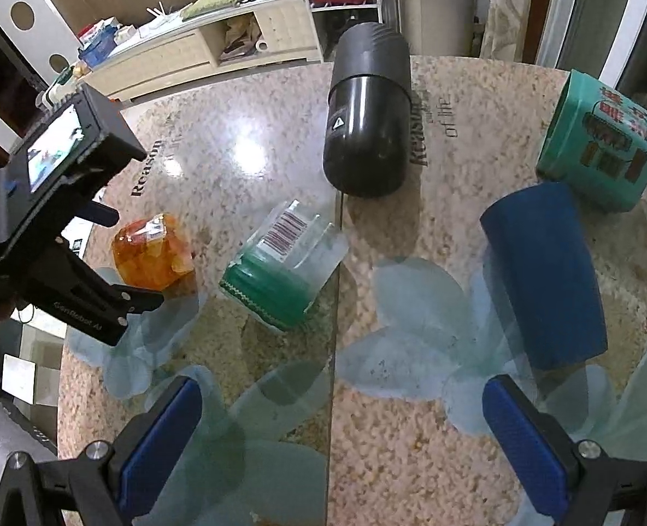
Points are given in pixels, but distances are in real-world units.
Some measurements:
Q: Now find how far pixel column 574, row 231 is from pixel column 396, row 517. Tell me briefly.
A: About 9.2 inches, straight-line.
Q: Now find how far pixel column 265, row 369 is from pixel column 168, row 274. Tell me briefly.
A: About 4.5 inches, straight-line.
Q: Now find how far pixel column 557, row 361 is from pixel column 328, row 303. Tell me briefly.
A: About 6.7 inches, straight-line.
